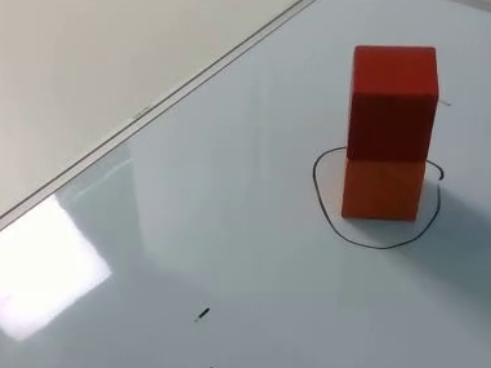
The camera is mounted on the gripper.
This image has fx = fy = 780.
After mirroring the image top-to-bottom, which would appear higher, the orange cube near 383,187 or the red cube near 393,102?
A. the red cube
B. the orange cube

B

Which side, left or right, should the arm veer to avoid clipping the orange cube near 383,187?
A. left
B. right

A

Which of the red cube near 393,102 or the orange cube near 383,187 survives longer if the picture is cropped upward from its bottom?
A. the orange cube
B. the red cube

B

